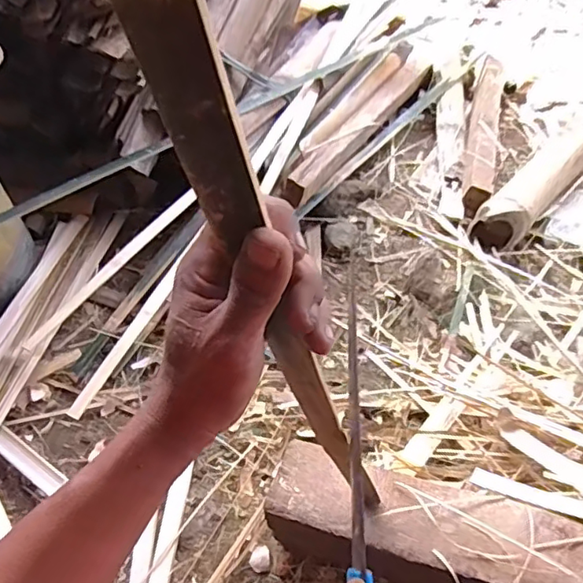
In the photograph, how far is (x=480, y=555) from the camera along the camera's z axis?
61.2 centimetres

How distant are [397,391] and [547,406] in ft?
0.68

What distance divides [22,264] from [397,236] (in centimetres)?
73.4

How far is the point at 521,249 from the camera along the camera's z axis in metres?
1.17

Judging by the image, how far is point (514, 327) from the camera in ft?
3.17

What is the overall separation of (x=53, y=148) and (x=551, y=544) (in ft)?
3.89

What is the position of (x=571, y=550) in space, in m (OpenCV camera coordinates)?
(0.296, 0.283, 0.599)

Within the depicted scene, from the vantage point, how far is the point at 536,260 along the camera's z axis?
1.15 metres

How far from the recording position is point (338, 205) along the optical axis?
1.22 meters

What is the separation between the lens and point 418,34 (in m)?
1.71

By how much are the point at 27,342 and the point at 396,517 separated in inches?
26.28

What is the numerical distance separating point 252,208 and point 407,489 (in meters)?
0.52

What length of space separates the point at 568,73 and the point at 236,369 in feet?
5.36

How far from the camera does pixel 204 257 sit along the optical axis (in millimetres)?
271

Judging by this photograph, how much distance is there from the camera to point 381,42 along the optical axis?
1.46m

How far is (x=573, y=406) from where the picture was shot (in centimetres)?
83.6

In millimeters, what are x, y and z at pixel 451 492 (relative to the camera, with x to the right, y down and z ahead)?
(188, 247, 668)

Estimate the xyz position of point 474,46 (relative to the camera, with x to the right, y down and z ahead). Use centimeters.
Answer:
(44.6, -58.6, 166.3)
